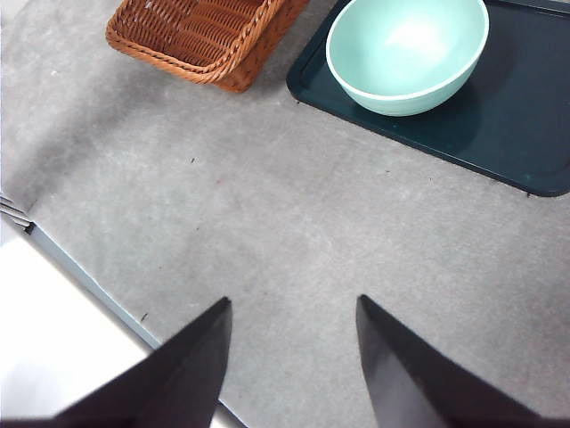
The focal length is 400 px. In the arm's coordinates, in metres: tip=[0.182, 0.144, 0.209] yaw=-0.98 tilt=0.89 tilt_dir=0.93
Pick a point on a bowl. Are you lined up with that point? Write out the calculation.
Bowl: at (405, 53)
Spot straight below the gripper: (391, 368)
Error right in the picture ≈ 0.041 m
Error up in the picture ≈ 0.262 m
Picture right, in the arm's axes = (cos(yaw), sin(yaw)) = (cos(-0.98), sin(-0.98)) = (0.557, -0.830)
Picture up, in the arm's axes = (-sin(yaw), cos(yaw)) = (0.830, 0.557)
Move = error right × picture right + error up × picture up = 0.041 × (0.557, -0.830) + 0.262 × (0.830, 0.557) = (0.240, 0.112) m
New position = tip + move = (0.182, 0.144) + (0.240, 0.112) = (0.422, 0.256) m
Length of the move = √(0.240² + 0.112²) = 0.265 m
Lined up (within 0.02 m)? 0.265 ≥ 0.02, so no
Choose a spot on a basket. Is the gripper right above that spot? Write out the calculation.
Basket: at (201, 36)
Spot straight below the gripper: (391, 368)
Error right in the picture ≈ -0.173 m
Error up in the picture ≈ 0.354 m
Picture right, in the arm's axes = (cos(yaw), sin(yaw)) = (cos(-0.98), sin(-0.98)) = (0.557, -0.830)
Picture up, in the arm's axes = (-sin(yaw), cos(yaw)) = (0.830, 0.557)
Move = error right × picture right + error up × picture up = -0.173 × (0.557, -0.830) + 0.354 × (0.830, 0.557) = (0.197, 0.341) m
New position = tip + move = (0.182, 0.144) + (0.197, 0.341) = (0.379, 0.485) m
Length of the move = √(0.197² + 0.341²) = 0.394 m
Lined up (within 0.02 m)? 0.394 ≥ 0.02, so no
